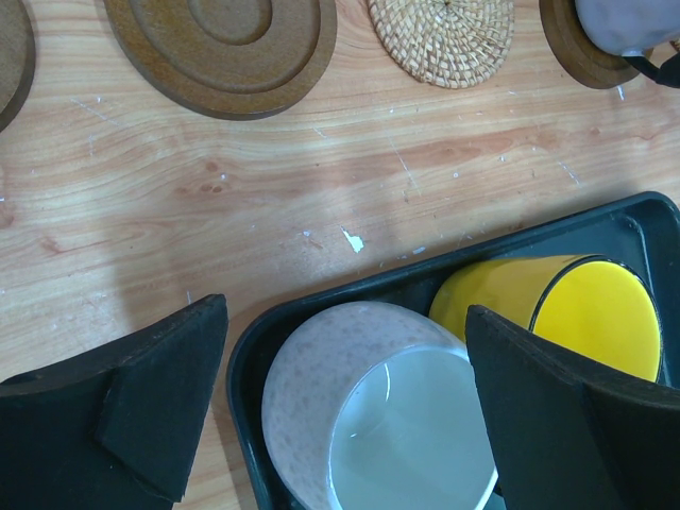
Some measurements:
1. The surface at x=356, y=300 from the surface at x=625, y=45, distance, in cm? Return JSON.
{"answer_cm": 25.5}
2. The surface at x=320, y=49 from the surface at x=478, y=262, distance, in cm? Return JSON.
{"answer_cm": 14.8}
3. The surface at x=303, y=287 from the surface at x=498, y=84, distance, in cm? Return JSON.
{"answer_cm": 18.6}
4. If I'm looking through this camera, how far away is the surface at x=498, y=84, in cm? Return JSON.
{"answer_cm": 27.2}
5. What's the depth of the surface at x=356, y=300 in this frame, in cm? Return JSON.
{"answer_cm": 22.1}
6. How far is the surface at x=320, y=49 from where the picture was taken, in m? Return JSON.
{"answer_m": 0.215}
